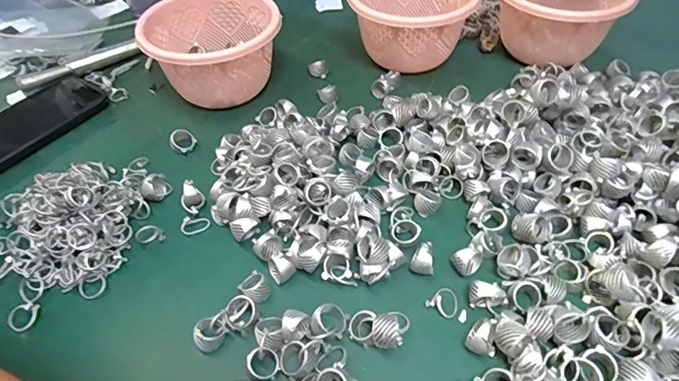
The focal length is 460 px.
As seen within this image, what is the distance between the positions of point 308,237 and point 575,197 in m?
0.231

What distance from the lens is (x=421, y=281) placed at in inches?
14.62

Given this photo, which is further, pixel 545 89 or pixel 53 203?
pixel 545 89

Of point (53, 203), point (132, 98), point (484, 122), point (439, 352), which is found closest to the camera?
point (439, 352)

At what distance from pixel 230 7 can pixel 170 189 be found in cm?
24.8

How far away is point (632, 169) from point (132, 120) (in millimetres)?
508

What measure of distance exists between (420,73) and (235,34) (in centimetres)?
23.5

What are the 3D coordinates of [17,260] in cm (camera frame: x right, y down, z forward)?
(-26.7, 5.8, 38.1)

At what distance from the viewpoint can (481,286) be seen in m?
0.344

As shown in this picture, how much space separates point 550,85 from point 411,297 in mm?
237

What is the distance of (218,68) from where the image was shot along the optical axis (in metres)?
0.465

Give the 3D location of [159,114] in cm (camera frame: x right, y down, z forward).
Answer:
(-20.8, -8.8, 53.0)

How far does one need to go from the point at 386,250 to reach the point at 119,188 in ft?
0.826

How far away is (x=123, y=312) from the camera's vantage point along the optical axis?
0.363 m

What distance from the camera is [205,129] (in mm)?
520

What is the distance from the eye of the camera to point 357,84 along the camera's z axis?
562mm

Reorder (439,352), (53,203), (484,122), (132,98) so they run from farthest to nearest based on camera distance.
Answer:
1. (132,98)
2. (484,122)
3. (53,203)
4. (439,352)

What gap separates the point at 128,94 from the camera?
0.551 metres

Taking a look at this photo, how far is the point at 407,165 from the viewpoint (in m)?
0.442

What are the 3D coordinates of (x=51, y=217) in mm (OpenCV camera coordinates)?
(-239, 22, 382)

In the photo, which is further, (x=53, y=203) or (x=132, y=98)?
(x=132, y=98)

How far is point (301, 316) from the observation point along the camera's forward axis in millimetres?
332

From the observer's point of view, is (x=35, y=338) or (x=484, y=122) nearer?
(x=35, y=338)
